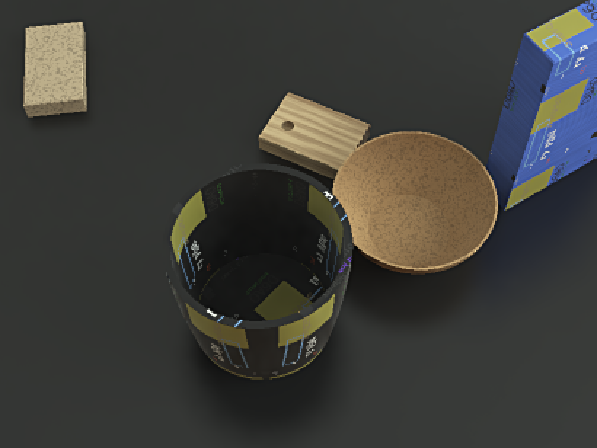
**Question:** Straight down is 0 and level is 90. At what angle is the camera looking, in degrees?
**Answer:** 31

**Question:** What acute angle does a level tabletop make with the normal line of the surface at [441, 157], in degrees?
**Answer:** 27

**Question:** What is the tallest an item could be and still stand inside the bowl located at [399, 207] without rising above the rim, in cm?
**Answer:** 3.7

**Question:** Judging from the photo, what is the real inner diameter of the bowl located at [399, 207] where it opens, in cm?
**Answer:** 9.5

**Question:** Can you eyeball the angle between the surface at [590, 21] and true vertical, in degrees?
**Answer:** 90

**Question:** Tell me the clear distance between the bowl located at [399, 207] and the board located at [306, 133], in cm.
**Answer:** 1.6

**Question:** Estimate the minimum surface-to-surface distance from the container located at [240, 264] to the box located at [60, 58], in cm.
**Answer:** 15.1

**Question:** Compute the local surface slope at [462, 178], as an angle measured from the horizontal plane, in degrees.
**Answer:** 59

